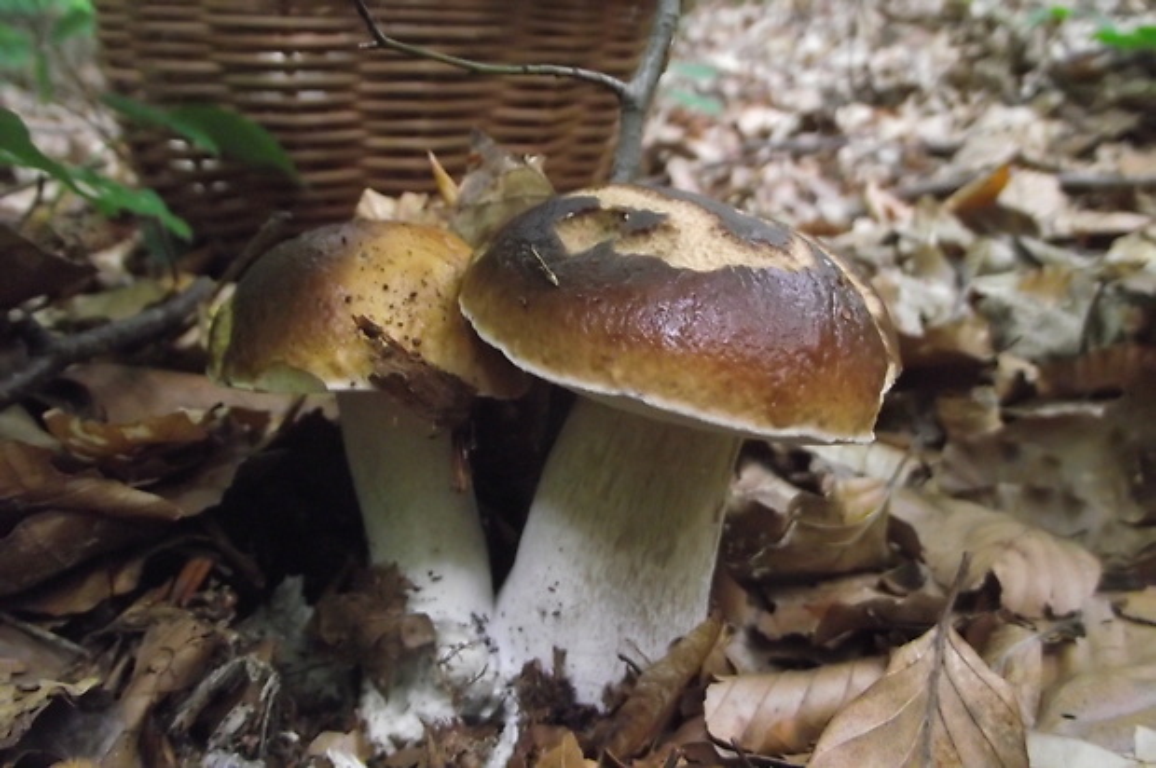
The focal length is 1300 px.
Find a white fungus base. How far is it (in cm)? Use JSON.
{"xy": [427, 562], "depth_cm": 32.2}
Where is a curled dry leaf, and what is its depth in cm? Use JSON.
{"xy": [1000, 554], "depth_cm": 33.9}
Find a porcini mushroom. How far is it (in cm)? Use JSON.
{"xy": [660, 401], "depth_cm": 25.9}
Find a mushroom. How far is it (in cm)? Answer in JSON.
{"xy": [388, 422], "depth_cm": 31.3}
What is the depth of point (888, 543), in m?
0.360
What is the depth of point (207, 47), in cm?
40.9
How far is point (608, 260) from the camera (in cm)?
27.4
